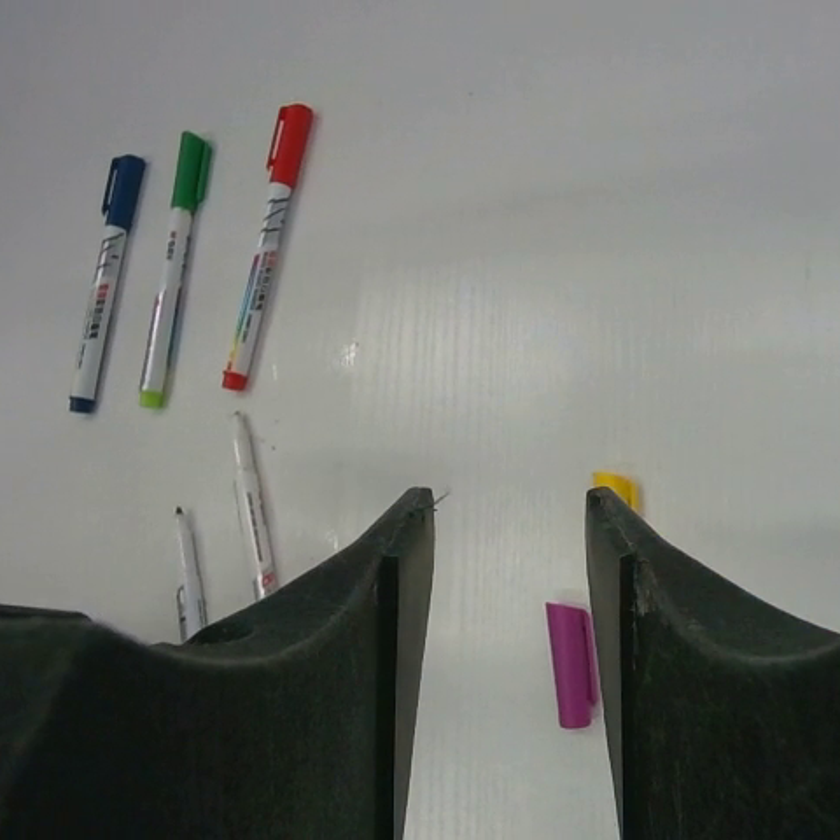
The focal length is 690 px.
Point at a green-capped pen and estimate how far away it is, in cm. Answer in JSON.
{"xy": [193, 167], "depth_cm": 34.5}
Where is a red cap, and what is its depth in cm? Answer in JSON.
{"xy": [294, 118], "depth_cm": 32.3}
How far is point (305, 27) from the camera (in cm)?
34.6
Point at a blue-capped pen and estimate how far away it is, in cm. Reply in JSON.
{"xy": [126, 170], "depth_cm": 36.1}
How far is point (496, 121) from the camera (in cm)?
29.4
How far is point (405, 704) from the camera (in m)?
0.108
